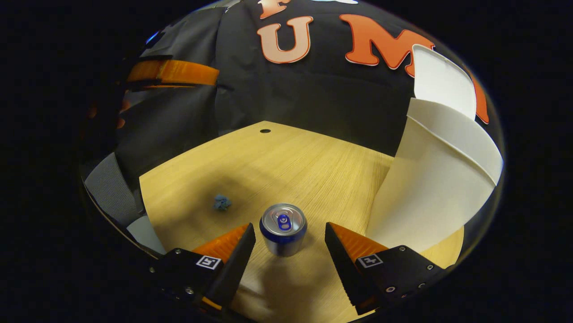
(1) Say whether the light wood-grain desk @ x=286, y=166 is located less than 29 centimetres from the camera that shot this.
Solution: no
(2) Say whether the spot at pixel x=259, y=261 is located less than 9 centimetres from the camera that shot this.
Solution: no
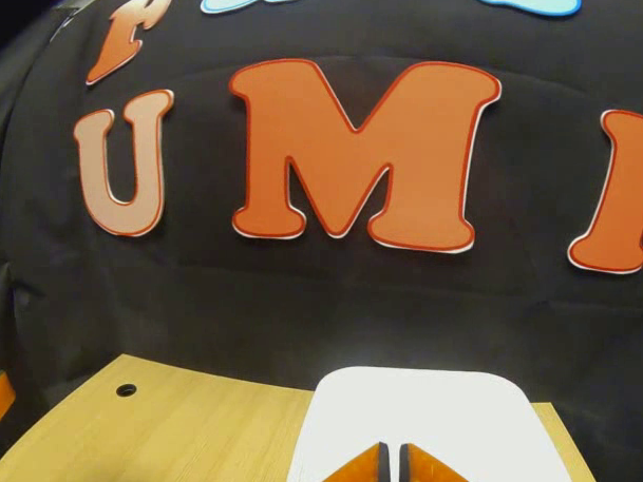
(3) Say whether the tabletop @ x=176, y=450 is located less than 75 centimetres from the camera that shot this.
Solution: yes
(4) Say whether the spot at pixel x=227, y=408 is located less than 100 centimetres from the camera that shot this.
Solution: yes
